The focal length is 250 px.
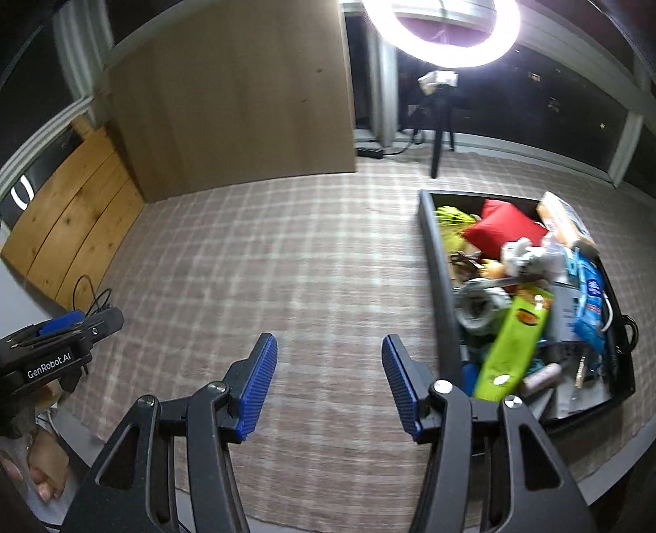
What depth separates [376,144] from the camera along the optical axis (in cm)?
51.9

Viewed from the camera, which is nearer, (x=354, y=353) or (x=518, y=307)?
(x=518, y=307)

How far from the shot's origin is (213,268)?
0.365m

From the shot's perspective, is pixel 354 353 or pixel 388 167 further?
pixel 388 167

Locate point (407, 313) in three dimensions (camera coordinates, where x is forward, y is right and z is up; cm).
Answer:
(28.6, 9.3, -4.8)

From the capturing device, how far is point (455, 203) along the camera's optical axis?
33.8cm

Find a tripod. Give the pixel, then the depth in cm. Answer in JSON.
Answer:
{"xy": [441, 117], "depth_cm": 36.6}

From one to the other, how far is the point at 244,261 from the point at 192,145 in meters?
0.311

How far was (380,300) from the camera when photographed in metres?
0.301

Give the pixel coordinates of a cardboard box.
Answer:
(564, 219)

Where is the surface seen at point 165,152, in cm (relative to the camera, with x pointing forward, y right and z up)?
(44.0, -37.3, 27.5)

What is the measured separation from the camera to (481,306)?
221 millimetres

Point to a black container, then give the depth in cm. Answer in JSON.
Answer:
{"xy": [435, 262], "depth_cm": 28.1}

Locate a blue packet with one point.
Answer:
(588, 295)

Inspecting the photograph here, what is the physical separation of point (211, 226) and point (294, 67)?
328 mm

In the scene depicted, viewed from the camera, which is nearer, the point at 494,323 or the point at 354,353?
the point at 494,323

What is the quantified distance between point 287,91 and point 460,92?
0.387 m

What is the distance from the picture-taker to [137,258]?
1.357 ft

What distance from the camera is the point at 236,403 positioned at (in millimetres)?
69

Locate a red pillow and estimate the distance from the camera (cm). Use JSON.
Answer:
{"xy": [502, 229], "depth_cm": 25.4}

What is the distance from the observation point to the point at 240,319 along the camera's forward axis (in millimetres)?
309

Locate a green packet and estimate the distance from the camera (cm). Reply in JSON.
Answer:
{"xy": [514, 340], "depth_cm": 18.7}

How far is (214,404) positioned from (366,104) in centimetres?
59.2
